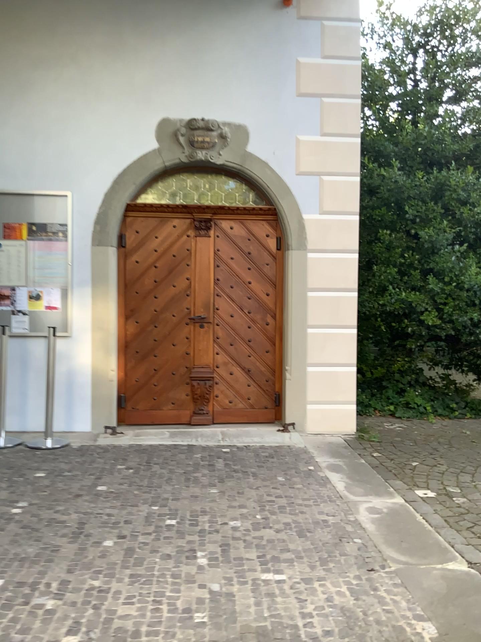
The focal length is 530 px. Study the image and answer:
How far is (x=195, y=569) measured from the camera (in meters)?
2.50

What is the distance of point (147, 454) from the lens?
430cm

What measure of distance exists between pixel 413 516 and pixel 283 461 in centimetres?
121

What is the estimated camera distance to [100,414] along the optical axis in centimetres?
489

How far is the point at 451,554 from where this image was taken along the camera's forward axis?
2.77 m

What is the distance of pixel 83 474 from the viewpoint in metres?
3.76

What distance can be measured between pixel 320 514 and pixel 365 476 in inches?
32.5

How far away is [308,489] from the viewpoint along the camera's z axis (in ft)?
11.9

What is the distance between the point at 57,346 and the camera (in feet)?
15.3

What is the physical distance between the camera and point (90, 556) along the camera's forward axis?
8.49ft

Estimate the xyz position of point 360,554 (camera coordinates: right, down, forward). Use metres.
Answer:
(0.62, 1.23, 2.73)

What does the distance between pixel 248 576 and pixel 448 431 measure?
3002 millimetres

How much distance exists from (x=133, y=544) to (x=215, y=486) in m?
0.96

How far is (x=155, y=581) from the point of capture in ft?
7.81

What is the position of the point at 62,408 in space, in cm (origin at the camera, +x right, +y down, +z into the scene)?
(-155, 83, 468)

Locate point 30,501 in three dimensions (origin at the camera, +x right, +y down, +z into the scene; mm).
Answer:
(-1272, 1139, 3238)
